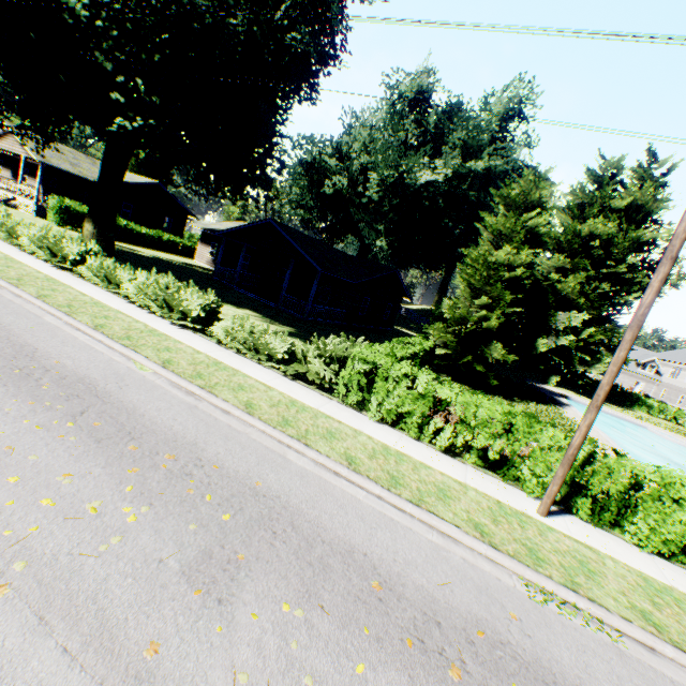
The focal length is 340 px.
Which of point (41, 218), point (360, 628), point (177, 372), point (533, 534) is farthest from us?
point (41, 218)

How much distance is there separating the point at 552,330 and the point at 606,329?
4740mm

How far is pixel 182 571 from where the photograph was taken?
3.77m

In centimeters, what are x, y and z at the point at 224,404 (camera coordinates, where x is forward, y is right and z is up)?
(763, -264, -137)

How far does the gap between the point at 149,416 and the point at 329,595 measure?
4.49 m

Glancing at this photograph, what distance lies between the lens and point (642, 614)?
18.0ft

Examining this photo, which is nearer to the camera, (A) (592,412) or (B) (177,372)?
(A) (592,412)

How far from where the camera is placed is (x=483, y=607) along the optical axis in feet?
15.4

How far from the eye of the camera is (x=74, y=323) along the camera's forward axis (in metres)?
9.34

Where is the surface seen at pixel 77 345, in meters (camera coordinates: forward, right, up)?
(8.30, -6.42, -0.06)

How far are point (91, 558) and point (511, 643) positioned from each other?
5018 mm

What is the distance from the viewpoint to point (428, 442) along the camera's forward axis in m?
9.75

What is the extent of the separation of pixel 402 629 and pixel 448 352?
52.9 feet

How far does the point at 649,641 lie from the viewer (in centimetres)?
500

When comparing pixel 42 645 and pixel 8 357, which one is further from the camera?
pixel 8 357

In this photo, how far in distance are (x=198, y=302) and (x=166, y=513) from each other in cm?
930

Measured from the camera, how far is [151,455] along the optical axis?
213 inches

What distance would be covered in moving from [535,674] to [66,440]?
22.6ft

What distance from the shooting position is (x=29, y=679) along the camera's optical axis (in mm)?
2584

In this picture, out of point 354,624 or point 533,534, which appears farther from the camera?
point 533,534

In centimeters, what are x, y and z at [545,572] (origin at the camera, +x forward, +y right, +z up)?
(567, 334, -380)

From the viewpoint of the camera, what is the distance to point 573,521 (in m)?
7.81

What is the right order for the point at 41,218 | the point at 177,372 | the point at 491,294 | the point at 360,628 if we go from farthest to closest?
the point at 41,218, the point at 491,294, the point at 177,372, the point at 360,628
